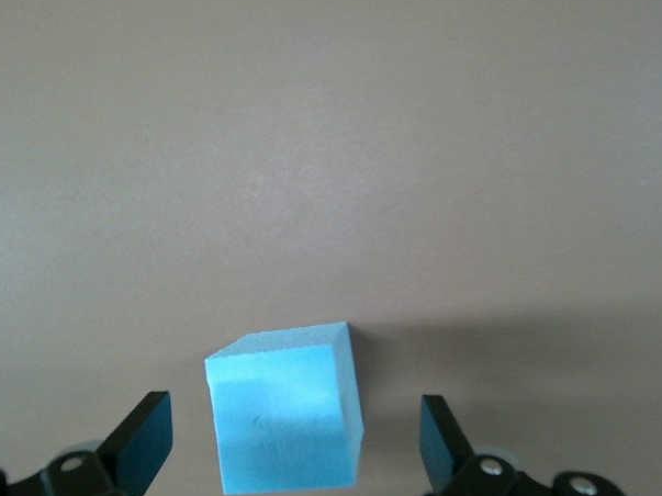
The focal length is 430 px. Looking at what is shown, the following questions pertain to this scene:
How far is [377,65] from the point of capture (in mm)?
243

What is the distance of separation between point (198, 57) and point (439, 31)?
14.4 centimetres

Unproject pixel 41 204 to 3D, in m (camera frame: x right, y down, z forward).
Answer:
(-0.189, -0.028, 0.272)

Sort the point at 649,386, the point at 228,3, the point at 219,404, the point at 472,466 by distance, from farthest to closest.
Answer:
the point at 228,3 → the point at 649,386 → the point at 219,404 → the point at 472,466

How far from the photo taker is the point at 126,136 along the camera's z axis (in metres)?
0.27

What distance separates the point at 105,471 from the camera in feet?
0.36

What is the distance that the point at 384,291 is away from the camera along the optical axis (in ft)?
0.79

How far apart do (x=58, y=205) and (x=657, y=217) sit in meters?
0.35

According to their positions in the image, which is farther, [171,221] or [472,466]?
[171,221]

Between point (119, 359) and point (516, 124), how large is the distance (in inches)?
10.73

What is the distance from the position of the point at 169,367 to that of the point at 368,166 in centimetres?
17.0

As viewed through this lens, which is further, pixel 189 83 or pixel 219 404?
pixel 189 83

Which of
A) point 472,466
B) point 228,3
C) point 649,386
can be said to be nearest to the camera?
point 472,466

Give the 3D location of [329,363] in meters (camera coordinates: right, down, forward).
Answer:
(0.000, 0.049, 0.178)

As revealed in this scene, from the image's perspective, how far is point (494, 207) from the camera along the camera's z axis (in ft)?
0.76

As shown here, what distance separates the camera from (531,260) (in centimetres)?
22.9

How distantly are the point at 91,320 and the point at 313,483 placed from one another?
0.18m

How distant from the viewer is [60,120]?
27.2 cm

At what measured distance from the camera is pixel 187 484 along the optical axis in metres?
0.25

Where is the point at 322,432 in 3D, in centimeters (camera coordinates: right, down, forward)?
(-0.4, 7.7, 17.7)

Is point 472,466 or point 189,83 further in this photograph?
point 189,83

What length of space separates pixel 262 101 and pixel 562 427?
9.73 inches

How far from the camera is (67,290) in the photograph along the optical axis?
0.881 ft
